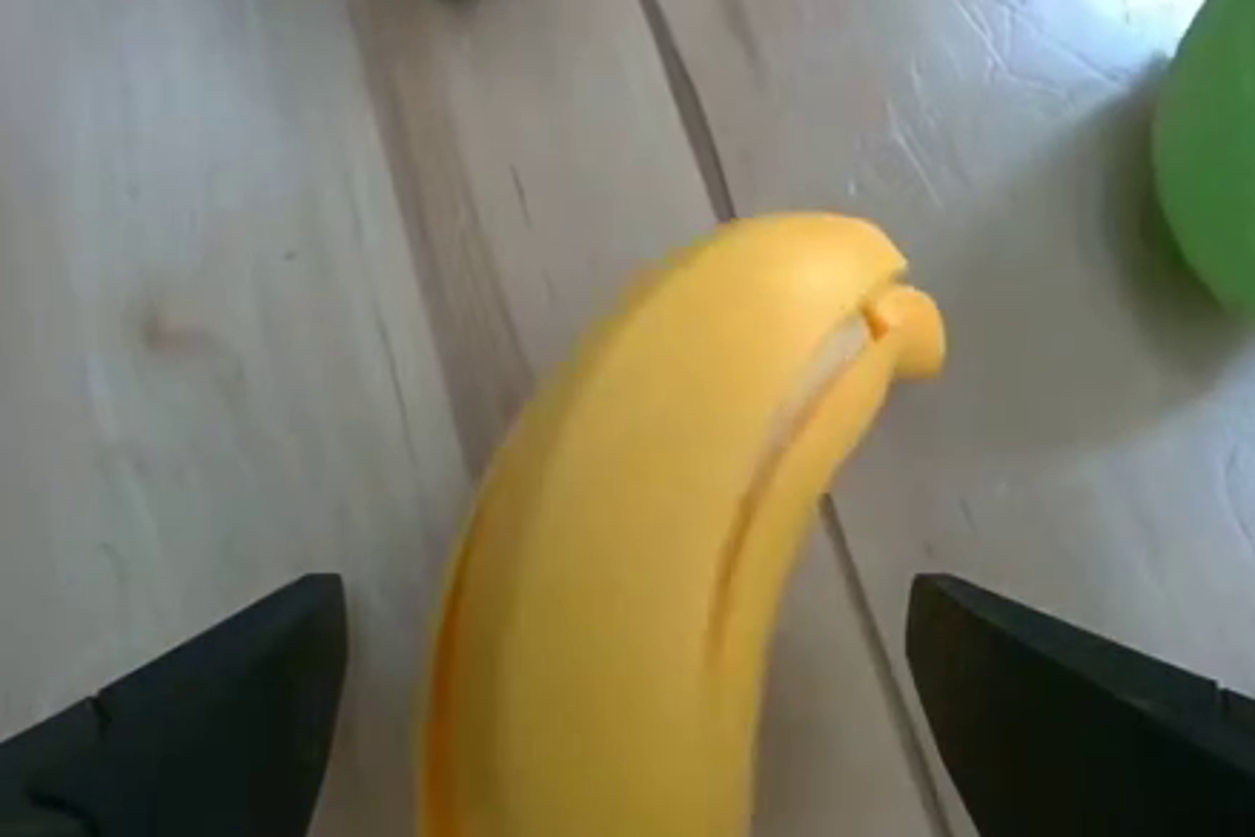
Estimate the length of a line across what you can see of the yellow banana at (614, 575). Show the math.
Physical size ≈ 3.1 cm
Edge pixels: (471, 523), (769, 632)
Apparent size = √((769 − 471)² + (632 − 523)²) = 317 px
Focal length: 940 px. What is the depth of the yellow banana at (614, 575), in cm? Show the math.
Distance from the camera = focal length × physical size / apparent size = 940 × 3.1 / 317 = 9.2 cm
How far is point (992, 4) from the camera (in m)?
0.15
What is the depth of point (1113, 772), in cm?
7.5
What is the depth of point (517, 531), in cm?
8.7
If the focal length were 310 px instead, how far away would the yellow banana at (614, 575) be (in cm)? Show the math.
Distance from the camera = focal length × physical size / apparent size = 310 × 3.1 / 317 = 3.0 cm
